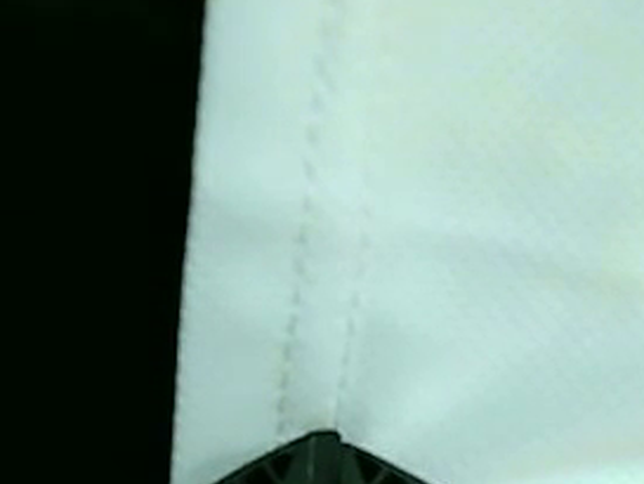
straight-line distance point (258, 482) to point (17, 88) (mm) ... 61
distance camera to point (345, 100) (mm) ... 135
spatial distance point (607, 350) to point (395, 46) (mm) ... 49
